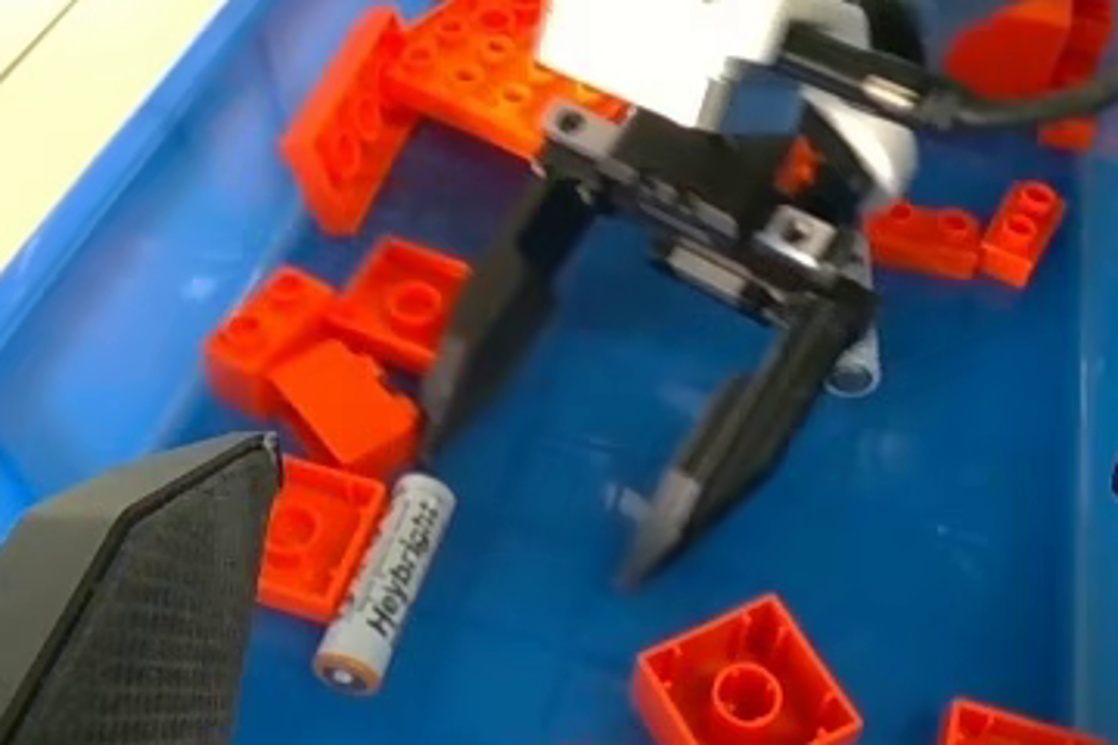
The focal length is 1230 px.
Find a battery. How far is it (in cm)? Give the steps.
Location: (352, 659)
Opposite edges: (339, 686), (436, 482)
Span in the image = √((436 − 339)² + (686 − 482)²) = 226 px
Physical span ≈ 4.4 cm
Distance = focal length × physical span / span in the image = 1230 × 4.4 / 226 = 23.9 cm
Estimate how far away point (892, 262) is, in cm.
31.5
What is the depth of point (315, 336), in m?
0.274
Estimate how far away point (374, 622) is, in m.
0.230
